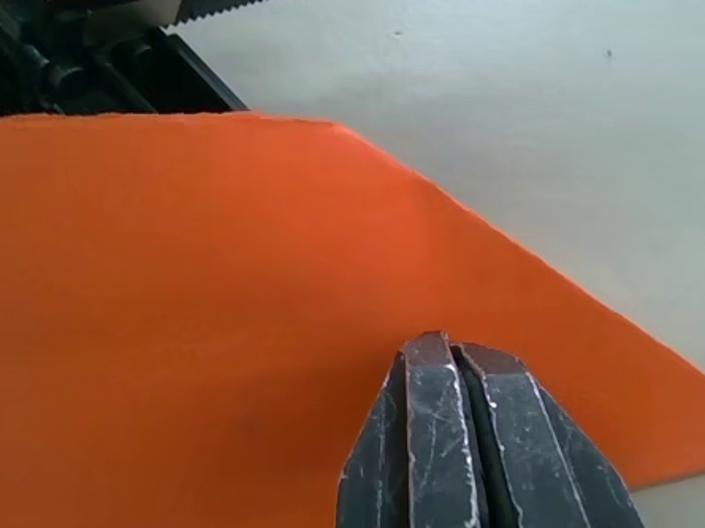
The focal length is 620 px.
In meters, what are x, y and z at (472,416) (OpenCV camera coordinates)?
(0.014, 0.018, 0.071)

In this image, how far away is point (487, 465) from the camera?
64 millimetres

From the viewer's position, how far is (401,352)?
8.5cm

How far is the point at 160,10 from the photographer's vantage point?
0.134 m

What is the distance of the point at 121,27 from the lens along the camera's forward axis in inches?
5.15

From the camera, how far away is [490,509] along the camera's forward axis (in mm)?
61

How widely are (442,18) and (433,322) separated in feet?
0.501

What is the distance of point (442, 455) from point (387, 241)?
63mm

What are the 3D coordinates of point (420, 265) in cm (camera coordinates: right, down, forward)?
(1.3, 0.0, 12.0)

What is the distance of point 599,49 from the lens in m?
0.214

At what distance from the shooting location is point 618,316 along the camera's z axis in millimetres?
117

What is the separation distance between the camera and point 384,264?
11.9 cm

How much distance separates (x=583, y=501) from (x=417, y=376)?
0.025m

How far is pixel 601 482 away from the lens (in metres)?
0.062

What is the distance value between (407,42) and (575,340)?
13.8cm

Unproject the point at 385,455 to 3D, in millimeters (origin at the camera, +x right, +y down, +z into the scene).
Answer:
(4, 21, 67)

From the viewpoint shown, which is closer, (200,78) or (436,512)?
(436,512)
